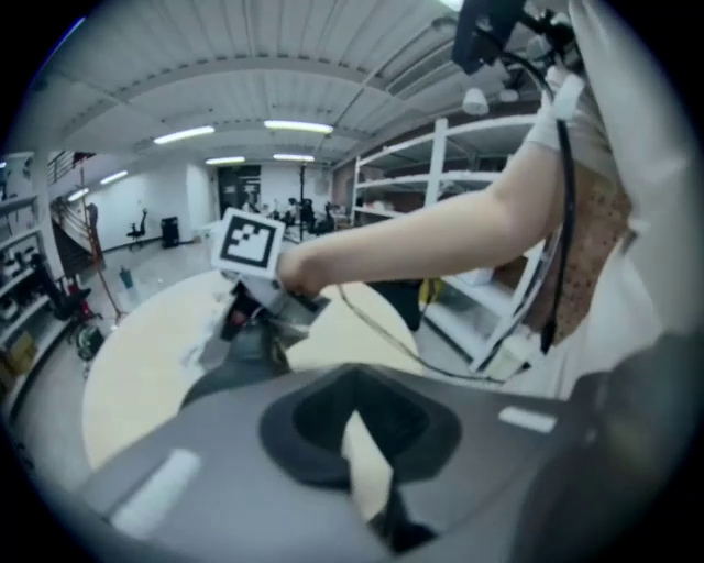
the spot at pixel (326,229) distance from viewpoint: 3.944 m
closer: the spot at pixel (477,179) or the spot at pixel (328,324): The spot at pixel (328,324)
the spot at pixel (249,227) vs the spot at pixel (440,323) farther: The spot at pixel (440,323)
